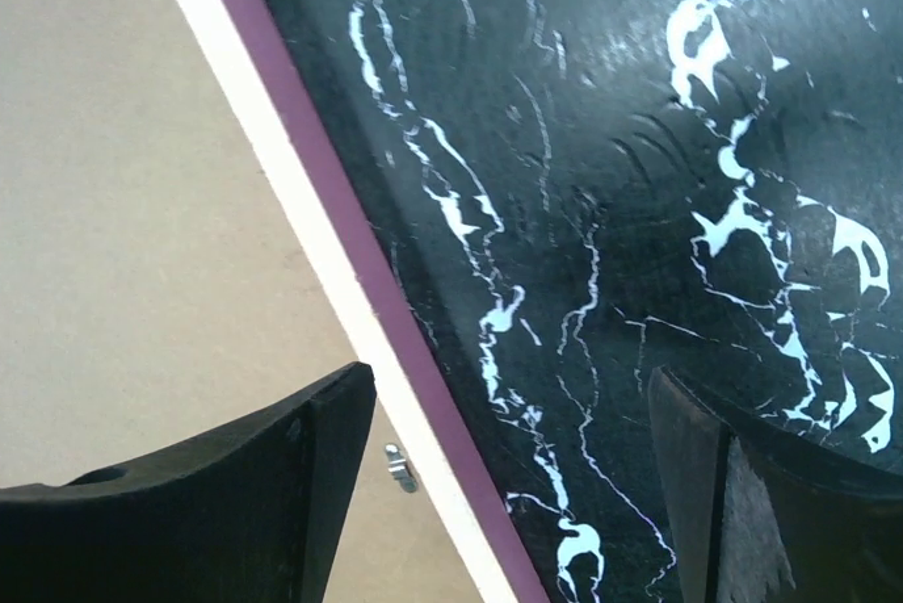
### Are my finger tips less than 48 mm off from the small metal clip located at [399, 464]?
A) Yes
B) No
B

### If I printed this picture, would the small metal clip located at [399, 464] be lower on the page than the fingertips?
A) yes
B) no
A

